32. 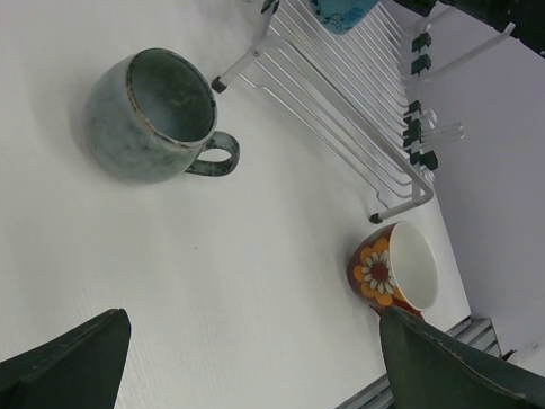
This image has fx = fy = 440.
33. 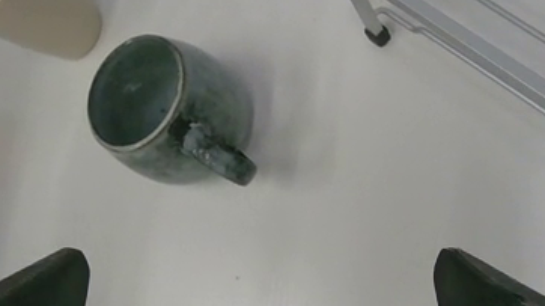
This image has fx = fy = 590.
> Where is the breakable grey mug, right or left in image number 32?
left
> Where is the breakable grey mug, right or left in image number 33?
left
